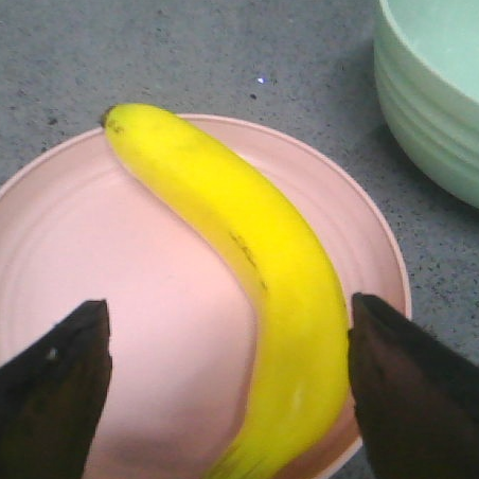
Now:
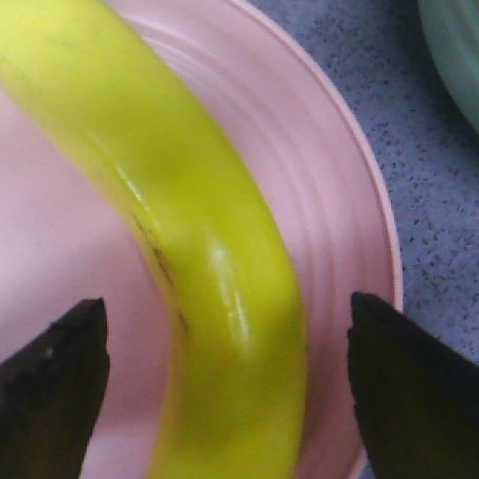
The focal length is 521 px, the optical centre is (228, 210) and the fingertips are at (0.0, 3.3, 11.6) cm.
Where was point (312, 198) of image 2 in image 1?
[342, 242]
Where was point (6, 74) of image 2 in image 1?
[157, 170]
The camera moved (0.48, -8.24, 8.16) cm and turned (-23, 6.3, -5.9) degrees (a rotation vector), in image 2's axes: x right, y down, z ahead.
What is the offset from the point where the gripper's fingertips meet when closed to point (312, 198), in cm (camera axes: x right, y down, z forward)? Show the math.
In image 1: (342, 242)
Lens distortion: small
Without the rotation = (342, 242) rotated by (23, -6.3, 5.9) degrees = (294, 37)
Shift in y = 37 - 198 = -161 px
Pixels from centre = 37 - 210 = -173 px
Depth = (focal length * move down - pixels from centre * move ahead) / shift = (521 * (-8.24) - (-173) * 8.16) / (-161) = (-4293.04 - (-1411.68)) / (-161) = -2881.36 / (-161) = 17.9 cm
Right of the camera = (x - centre x) * depth / focal length = (312 - 228) * 17.9 / 521 = 2.9 cm
Down from the camera = (y - centre y) * depth / focal length = (198 - 210) * 17.9 / 521 = -0.4 cm
Offset = (right, down, depth) - fingertips = (2.9, -0.4, 17.9) - (0.0, 3.3, 11.6) = (2.9, -3.7, 6.3) cm
Between the fingers? no
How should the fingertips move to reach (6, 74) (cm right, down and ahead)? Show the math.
In image 1: (157, 170)
Lens distortion: small
Without the rotation = (157, 170) rotated by (23, -6.3, 5.9) degrees = (101, -76)
Shift in y = -76 - 74 = -150 px
Pixels from centre = -76 - 210 = -286 px
Depth = (focal length * move down - pixels from centre * move ahead) / shift = (521 * (-8.24) - (-286) * 8.16) / (-150) = (-4293.04 - (-2333.76)) / (-150) = -1959.28 / (-150) = 13.1 cm
Right of the camera = (x - centre x) * depth / focal length = (6 - 228) * 13.1 / 521 = -5.6 cm
Down from the camera = (y - centre y) * depth / focal length = (74 - 210) * 13.1 / 521 = -3.4 cm
Offset = (right, down, depth) - fingertips = (-5.6, -3.4, 13.1) - (0.0, 3.3, 11.6) = (-5.6, -6.7, 1.5) cm
Between the fingers? no
